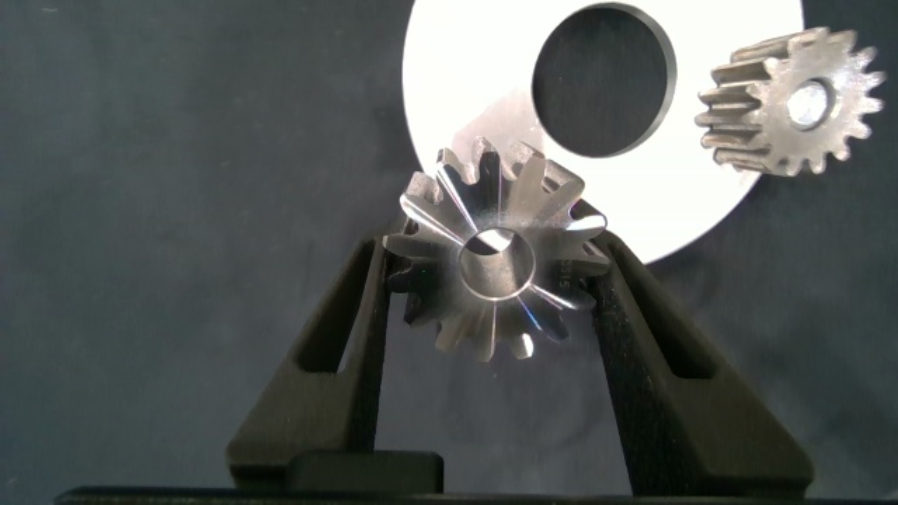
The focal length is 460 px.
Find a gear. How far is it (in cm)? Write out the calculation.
Location: (474, 222)
Edge pixels: (462, 339), (536, 152)
Span in pixels = sqrt((536 - 462)^2 + (339 - 152)^2) = 201 px
Physical span: about 4.6 cm
Distance from the camera = focal length * physical span / span in pixels = 460 * 4.6 / 201 = 10.5 cm
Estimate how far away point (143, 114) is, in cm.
16.5
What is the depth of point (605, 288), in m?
0.100
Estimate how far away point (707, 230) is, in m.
0.186
